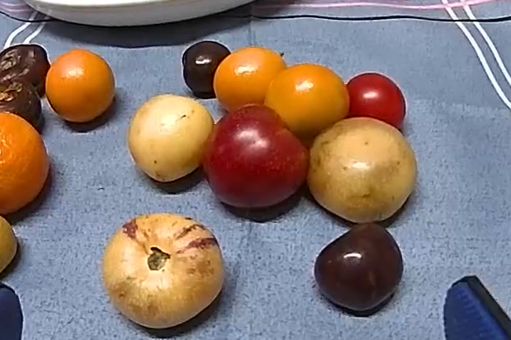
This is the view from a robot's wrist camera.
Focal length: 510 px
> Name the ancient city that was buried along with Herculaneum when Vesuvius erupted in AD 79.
Pompeii
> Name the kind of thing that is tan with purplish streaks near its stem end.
A round fruit or vegetable
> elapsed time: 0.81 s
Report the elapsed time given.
The elapsed time is 0.81 s.
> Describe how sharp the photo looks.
The photo is slightly soft, but the fruits are still clear.
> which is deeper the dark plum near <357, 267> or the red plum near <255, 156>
the red plum
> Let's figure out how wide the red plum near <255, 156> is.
1.5 inches
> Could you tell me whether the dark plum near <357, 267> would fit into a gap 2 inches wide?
yes
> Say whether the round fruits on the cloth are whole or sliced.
Whole
